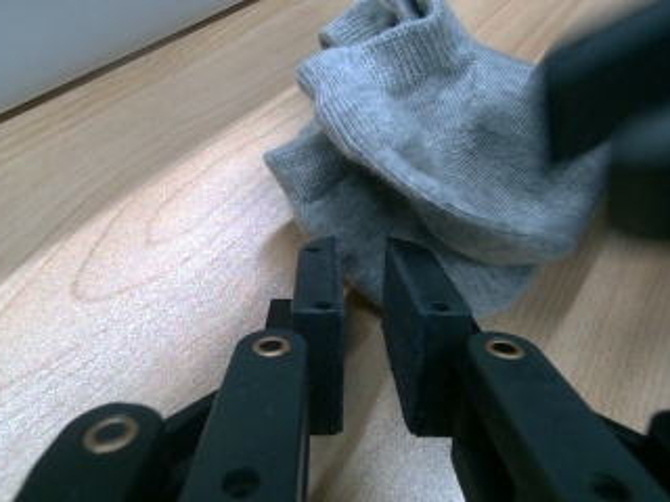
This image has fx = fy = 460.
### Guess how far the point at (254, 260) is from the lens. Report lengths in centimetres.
Roughly 11.8 centimetres.

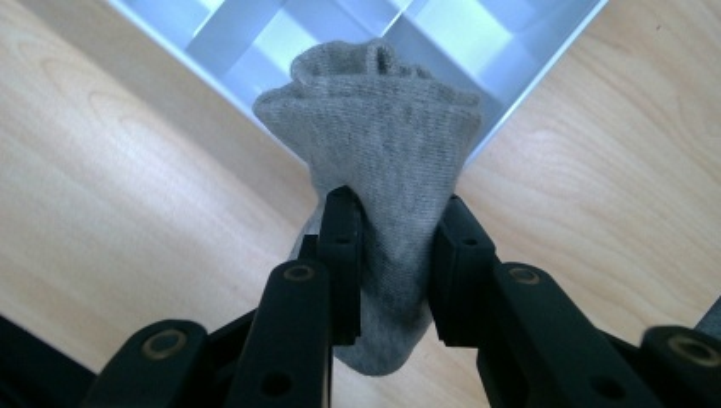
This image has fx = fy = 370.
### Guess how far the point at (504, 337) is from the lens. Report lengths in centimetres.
Roughly 6.4 centimetres.

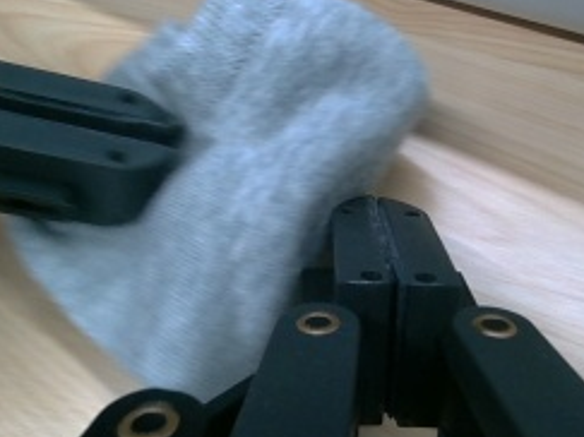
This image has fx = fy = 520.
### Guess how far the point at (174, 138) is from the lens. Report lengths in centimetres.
Roughly 10.1 centimetres.

